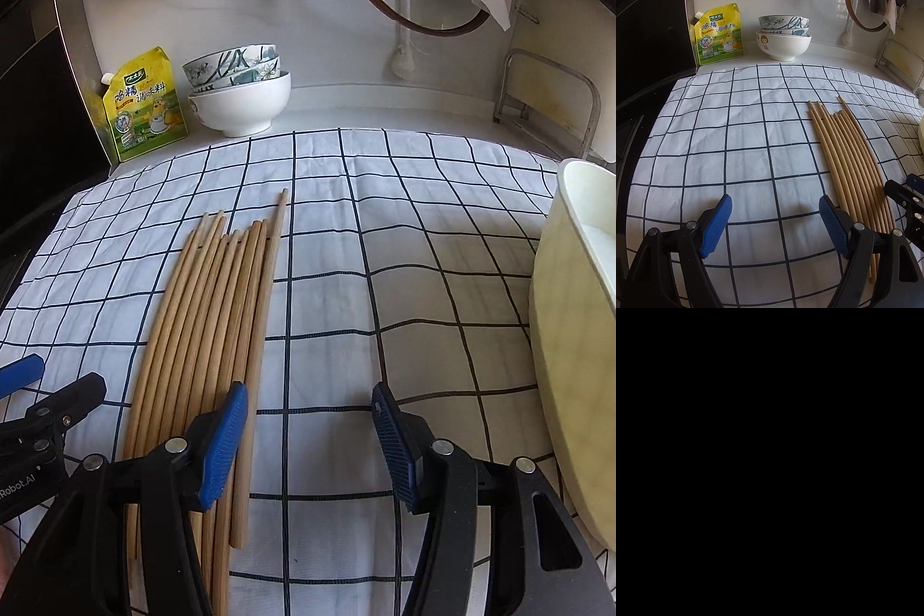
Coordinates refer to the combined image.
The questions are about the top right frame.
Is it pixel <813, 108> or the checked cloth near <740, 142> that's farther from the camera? pixel <813, 108>
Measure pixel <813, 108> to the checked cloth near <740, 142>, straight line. Approximately 11.2cm.
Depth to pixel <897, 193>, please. About 10.0cm.
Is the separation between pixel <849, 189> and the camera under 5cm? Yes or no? No.
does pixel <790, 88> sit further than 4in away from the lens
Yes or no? Yes.
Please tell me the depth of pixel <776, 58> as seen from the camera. Estimated at 29.9cm.
